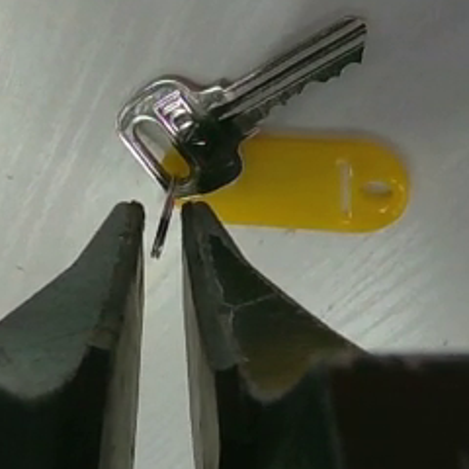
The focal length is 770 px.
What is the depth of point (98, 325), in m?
0.087
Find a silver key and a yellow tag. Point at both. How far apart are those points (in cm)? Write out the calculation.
Silver key: pixel (204, 122), depth ~ 14.5 cm
Yellow tag: pixel (317, 184), depth ~ 14.7 cm
Gap in the image plane ~ 2.5 cm
Depth gap = 14.7 - 14.5 = 0.2 cm
Distance = sqrt(gap in the image plane**2 + depth gap**2) = sqrt(2.5**2 + 0.2**2) = 2.5 cm
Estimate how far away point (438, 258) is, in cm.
15.4
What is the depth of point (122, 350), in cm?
9.8
